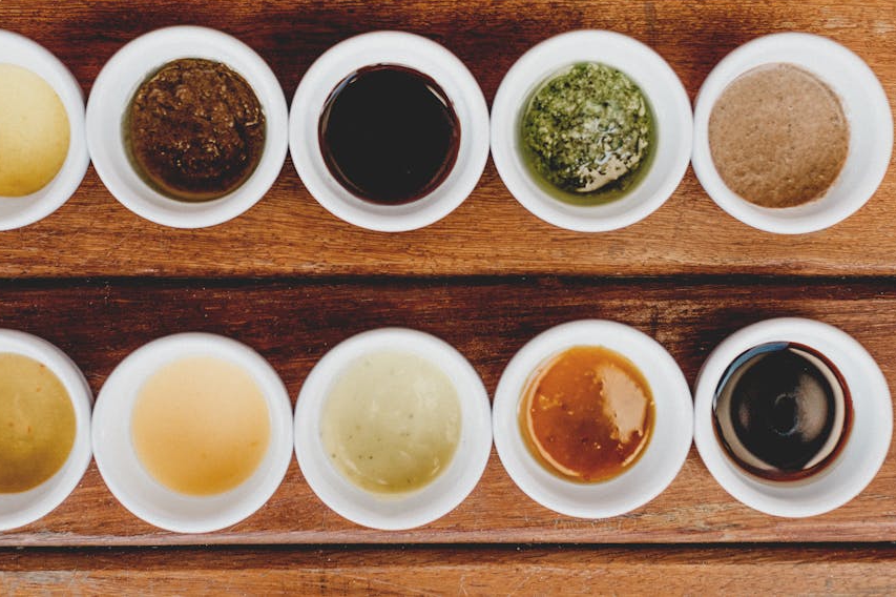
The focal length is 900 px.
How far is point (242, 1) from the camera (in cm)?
32.1
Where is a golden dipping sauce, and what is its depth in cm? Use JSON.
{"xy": [3, 423], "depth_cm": 31.5}
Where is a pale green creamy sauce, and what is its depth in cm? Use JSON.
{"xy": [391, 421], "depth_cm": 31.5}
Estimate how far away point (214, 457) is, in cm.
31.3
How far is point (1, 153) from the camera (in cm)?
31.1
